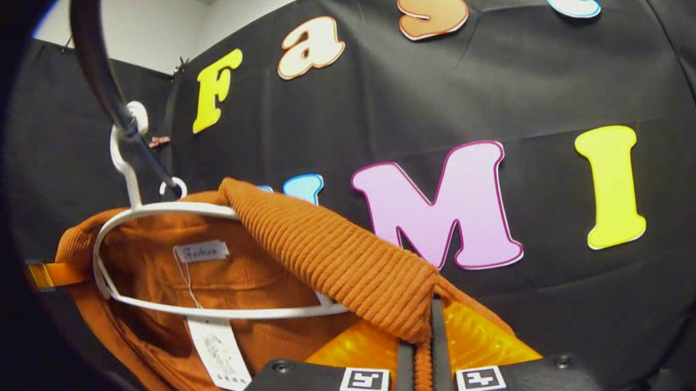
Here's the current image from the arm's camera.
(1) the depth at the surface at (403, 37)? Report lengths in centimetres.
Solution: 59.1 centimetres.
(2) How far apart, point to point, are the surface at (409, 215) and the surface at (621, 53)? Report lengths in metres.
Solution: 0.694 metres.
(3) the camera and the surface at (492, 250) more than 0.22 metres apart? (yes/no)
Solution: Yes.
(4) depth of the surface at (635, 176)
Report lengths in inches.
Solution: 13.2 inches.
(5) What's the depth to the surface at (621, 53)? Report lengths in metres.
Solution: 0.322 metres.
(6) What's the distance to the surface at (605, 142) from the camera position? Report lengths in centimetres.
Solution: 36.9 centimetres.
